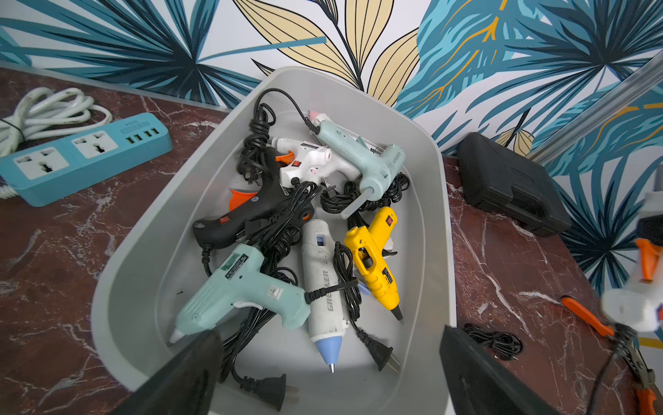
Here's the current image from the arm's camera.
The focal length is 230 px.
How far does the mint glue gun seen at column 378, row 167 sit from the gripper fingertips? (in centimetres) 30.3
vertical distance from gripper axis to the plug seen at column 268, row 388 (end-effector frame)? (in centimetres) 16.2 down
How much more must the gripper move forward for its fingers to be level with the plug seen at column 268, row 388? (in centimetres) 6.5
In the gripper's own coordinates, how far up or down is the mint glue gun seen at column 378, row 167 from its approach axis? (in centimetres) 2.7 down
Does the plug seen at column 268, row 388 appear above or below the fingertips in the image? below
